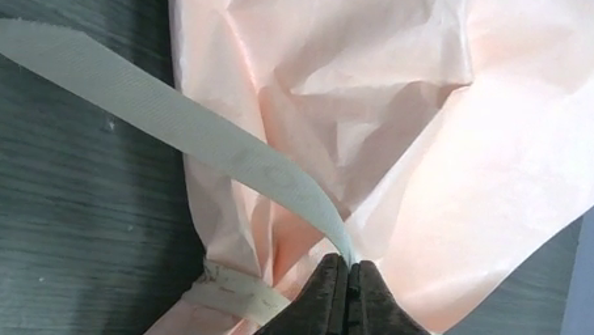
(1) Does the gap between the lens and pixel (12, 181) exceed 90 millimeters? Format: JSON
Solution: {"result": true}
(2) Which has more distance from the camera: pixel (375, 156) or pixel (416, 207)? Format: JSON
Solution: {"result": "pixel (416, 207)"}
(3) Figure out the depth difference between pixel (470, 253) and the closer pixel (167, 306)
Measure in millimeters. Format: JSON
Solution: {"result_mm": 45}
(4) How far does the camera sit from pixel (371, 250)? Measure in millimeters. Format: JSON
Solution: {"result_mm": 215}
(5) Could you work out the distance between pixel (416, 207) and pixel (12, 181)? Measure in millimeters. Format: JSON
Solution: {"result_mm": 149}
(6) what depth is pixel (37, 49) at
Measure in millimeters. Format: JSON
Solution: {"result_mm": 170}
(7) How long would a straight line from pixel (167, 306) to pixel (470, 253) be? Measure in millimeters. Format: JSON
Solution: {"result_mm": 137}
